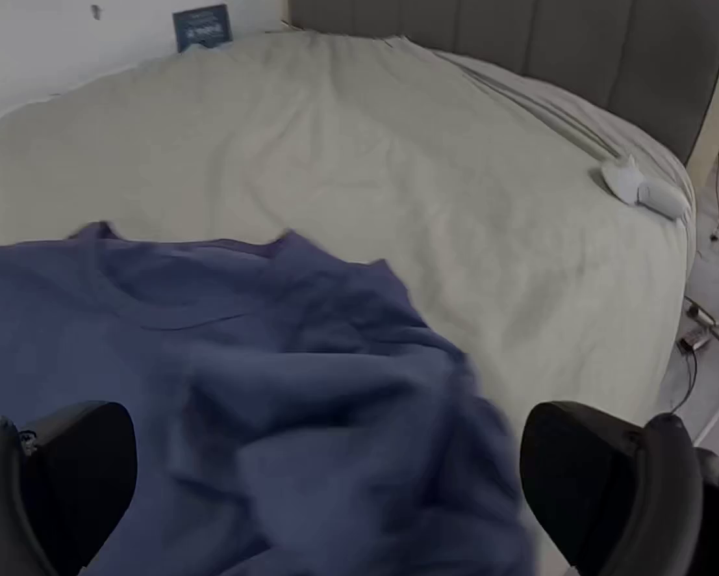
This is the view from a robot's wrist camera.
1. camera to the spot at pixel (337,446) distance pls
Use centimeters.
Around 18.9 centimeters
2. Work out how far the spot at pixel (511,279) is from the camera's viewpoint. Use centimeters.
Around 29.8 centimeters
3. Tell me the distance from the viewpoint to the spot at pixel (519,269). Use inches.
Around 12.0 inches
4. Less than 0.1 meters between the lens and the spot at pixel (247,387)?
No
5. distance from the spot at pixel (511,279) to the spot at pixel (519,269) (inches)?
Around 0.6 inches
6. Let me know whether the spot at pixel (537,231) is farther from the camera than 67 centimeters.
No
